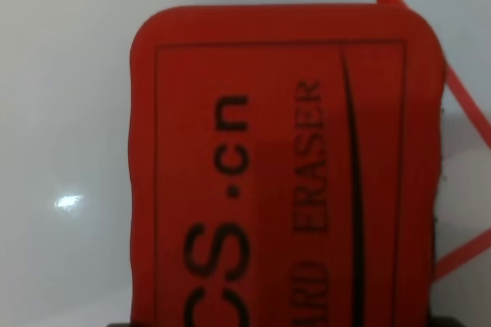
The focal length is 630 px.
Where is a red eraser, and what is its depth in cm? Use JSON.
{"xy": [286, 149], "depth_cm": 10.0}
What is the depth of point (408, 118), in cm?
9.8
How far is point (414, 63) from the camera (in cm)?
9.8
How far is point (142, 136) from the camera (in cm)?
10.3
